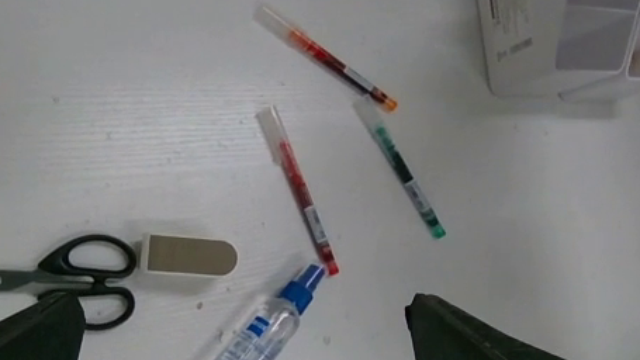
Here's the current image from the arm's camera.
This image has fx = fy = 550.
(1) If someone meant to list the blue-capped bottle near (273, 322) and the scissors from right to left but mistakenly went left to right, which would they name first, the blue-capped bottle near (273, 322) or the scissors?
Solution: The scissors.
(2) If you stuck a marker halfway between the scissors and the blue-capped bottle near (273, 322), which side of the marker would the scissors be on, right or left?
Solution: Left.
